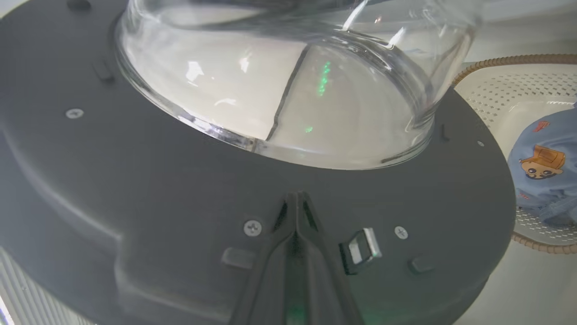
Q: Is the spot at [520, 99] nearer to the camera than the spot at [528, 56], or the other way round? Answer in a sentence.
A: Between the spot at [520, 99] and the spot at [528, 56], the nearer to the camera turns out to be the spot at [528, 56].
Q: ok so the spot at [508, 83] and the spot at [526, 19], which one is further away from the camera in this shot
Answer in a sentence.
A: Of the pair the spot at [508, 83] and the spot at [526, 19], the one farther out is the spot at [508, 83].
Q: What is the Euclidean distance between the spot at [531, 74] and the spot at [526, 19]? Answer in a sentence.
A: The real-world distance between the spot at [531, 74] and the spot at [526, 19] is approximately 14.8 centimetres.
